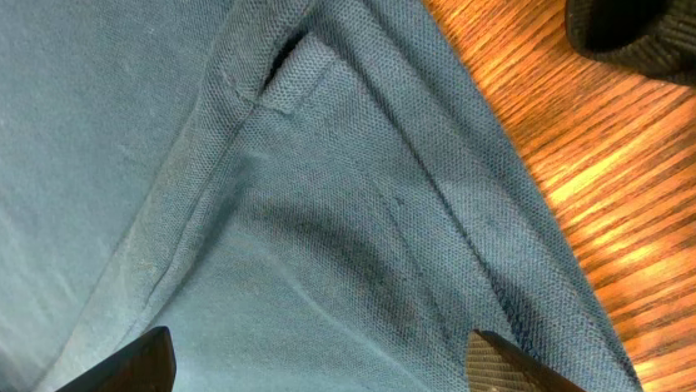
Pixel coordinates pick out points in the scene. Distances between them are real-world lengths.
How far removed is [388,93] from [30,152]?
0.612ft

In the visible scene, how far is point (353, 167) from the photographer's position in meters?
0.129

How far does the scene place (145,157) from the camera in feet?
0.542

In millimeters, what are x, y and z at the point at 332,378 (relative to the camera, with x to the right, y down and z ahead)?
(-7, 77, 169)

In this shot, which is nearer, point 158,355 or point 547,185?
point 158,355

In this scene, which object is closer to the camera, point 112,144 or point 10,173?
point 112,144

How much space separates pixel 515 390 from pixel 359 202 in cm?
7.3

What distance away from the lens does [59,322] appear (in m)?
0.251

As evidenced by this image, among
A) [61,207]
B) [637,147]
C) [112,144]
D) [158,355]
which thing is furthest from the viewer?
[61,207]

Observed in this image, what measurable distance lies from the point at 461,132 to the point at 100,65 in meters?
0.139

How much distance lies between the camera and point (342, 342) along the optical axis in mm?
158

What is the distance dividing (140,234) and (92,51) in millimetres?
78

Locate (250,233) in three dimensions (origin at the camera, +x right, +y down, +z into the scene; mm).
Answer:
(-37, 14, 153)

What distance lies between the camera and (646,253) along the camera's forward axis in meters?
0.113

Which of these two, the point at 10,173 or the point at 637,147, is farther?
the point at 10,173

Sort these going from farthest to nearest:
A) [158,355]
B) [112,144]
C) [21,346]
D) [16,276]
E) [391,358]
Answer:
[21,346], [16,276], [112,144], [391,358], [158,355]

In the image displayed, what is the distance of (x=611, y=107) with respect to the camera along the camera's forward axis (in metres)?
0.103

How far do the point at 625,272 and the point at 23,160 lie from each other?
26.0 centimetres

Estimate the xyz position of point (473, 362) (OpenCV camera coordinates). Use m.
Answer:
(0.028, 0.038, 0.093)

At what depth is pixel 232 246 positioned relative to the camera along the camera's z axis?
0.526 ft

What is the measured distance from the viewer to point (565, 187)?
0.375 ft

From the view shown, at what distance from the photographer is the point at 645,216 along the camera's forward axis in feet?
0.361

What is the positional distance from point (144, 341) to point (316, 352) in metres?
0.097
